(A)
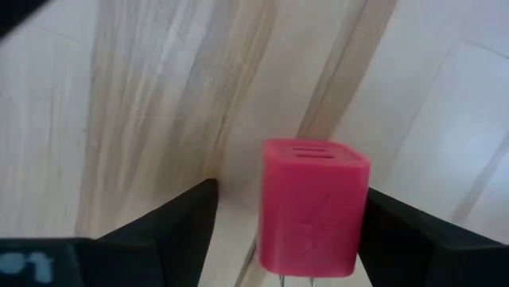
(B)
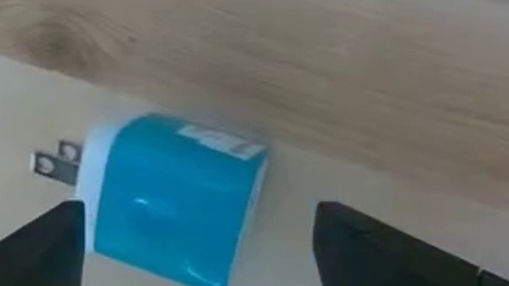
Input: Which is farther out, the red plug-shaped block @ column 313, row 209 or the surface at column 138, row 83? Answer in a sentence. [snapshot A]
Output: Of the pair the red plug-shaped block @ column 313, row 209 and the surface at column 138, row 83, the one farther out is the surface at column 138, row 83.
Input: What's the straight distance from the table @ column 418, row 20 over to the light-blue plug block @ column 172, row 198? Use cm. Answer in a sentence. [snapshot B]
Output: The segment joining the table @ column 418, row 20 and the light-blue plug block @ column 172, row 198 has a length of 7 cm.
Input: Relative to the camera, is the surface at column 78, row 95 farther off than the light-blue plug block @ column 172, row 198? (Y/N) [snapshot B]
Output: Y
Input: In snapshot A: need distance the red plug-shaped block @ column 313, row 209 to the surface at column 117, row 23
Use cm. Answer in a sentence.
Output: Measured in 3D, the distance from the red plug-shaped block @ column 313, row 209 to the surface at column 117, row 23 is 10 cm.
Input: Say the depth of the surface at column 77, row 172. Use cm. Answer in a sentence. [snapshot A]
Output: Seen from the camera, the surface at column 77, row 172 lies at a depth of 11 cm.
